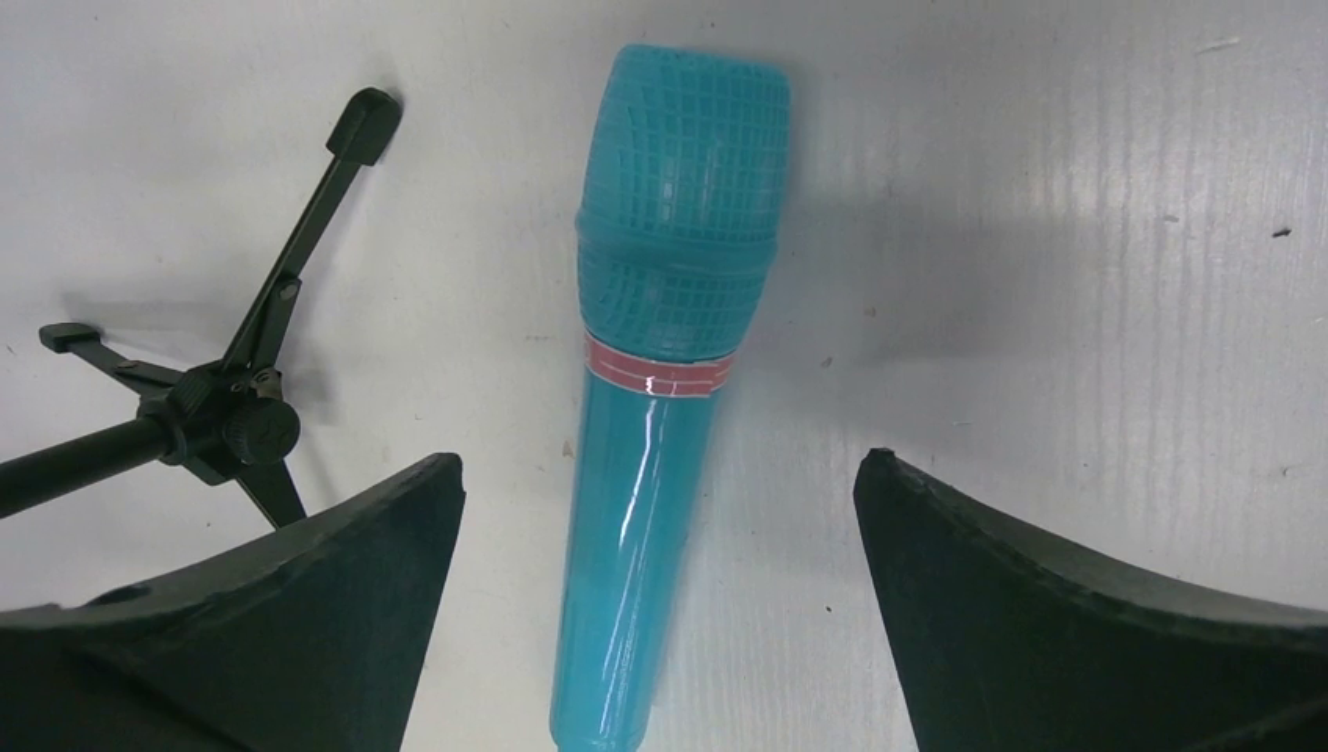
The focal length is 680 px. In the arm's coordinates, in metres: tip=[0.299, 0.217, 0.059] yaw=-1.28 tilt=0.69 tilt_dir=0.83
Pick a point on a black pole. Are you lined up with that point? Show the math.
Black pole: at (47, 473)
Spot straight below the gripper: (682, 439)
Gap right in the picture ~ -0.169 m
Gap up in the picture ~ -0.017 m
Picture right, in the arm's axes = (cos(yaw), sin(yaw)) = (cos(-1.28), sin(-1.28)) = (0.287, -0.958)
Picture up, in the arm's axes = (-sin(yaw), cos(yaw)) = (0.958, 0.287)
Move = gap right * picture right + gap up * picture up = -0.169 * (0.287, -0.958) + (-0.017) * (0.958, 0.287) = (-0.065, 0.157) m
Target = tip + move = (0.299, 0.217) + (-0.065, 0.157) = (0.234, 0.374) m
Length of the move = sqrt((-0.065)**2 + 0.157**2) = 0.170 m
Lined up (within 0.02 m)? 0.170 >= 0.02, so no
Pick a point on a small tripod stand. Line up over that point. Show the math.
Small tripod stand: at (213, 423)
Spot straight below the gripper: (682, 439)
Gap right in the picture ~ -0.160 m
Gap up in the picture ~ -0.016 m, after correcting for the viewing angle (in raw pixels, the point is above the landing spot)
Picture right, in the arm's axes = (cos(yaw), sin(yaw)) = (cos(-1.28), sin(-1.28)) = (0.287, -0.958)
Picture up, in the arm's axes = (-sin(yaw), cos(yaw)) = (0.958, 0.287)
Move = gap right * picture right + gap up * picture up = -0.160 * (0.287, -0.958) + (-0.016) * (0.958, 0.287) = (-0.061, 0.149) m
Target = tip + move = (0.299, 0.217) + (-0.061, 0.149) = (0.238, 0.366) m
Length of the move = sqrt((-0.061)**2 + 0.149**2) = 0.161 m
Lined up before the move (within 0.02 m)? 0.161 >= 0.02, so no
